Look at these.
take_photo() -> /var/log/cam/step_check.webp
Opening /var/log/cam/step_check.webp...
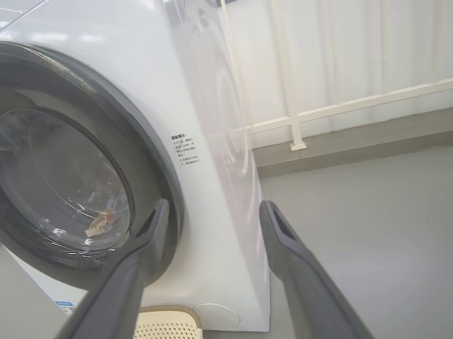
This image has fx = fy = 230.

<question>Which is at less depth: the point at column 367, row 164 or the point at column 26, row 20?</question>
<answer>the point at column 26, row 20</answer>
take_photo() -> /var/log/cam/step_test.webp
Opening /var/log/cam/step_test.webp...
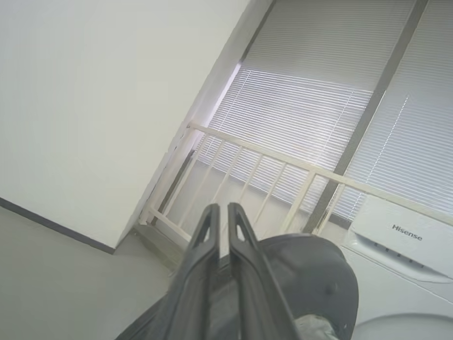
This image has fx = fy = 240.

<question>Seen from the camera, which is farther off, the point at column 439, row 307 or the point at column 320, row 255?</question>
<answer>the point at column 439, row 307</answer>
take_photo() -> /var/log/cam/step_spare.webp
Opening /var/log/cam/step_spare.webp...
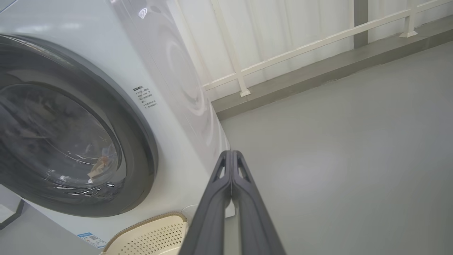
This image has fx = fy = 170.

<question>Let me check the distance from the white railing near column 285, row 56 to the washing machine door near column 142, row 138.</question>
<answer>119.3 cm</answer>
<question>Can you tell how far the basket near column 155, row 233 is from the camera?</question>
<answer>57.9 cm</answer>
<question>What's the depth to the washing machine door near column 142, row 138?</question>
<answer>37.9 cm</answer>
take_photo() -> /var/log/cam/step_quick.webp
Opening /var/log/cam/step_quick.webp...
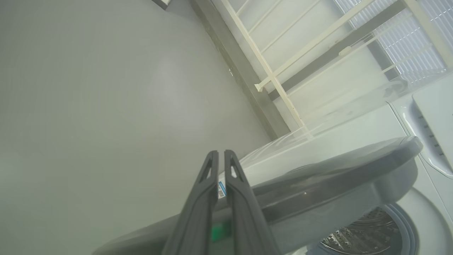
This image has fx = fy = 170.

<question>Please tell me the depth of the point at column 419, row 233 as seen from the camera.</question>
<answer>39.9 cm</answer>
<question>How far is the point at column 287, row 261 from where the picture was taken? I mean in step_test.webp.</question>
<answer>23.2 cm</answer>
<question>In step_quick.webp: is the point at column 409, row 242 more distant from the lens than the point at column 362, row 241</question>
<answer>no</answer>
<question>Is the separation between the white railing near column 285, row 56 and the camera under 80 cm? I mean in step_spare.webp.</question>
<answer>no</answer>
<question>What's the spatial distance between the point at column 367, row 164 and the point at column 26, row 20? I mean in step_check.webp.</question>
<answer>121.0 cm</answer>
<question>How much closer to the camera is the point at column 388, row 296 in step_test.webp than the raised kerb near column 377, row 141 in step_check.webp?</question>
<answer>67.9 cm</answer>
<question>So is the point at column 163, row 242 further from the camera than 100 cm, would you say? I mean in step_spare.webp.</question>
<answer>no</answer>
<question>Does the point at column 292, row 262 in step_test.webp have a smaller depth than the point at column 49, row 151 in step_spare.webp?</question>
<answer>yes</answer>
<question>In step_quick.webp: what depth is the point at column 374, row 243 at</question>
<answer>45.7 cm</answer>
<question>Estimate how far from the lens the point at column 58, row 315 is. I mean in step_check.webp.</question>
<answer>71.9 cm</answer>
